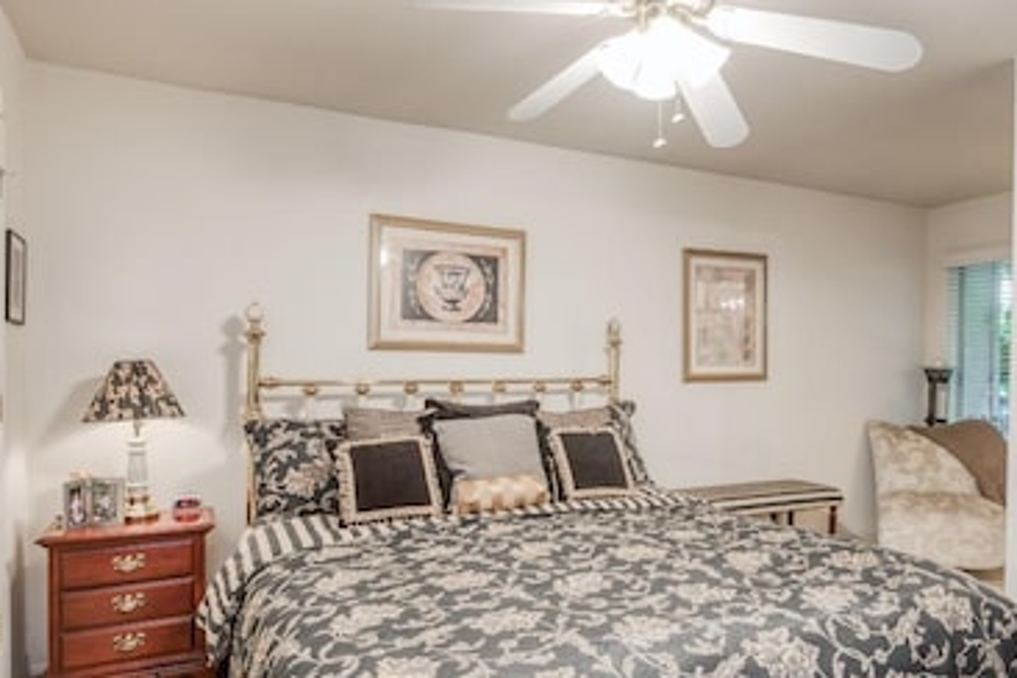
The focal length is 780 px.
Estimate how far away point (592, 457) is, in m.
3.32
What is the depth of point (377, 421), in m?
3.19
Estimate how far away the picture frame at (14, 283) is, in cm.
285.7
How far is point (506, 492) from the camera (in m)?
3.03
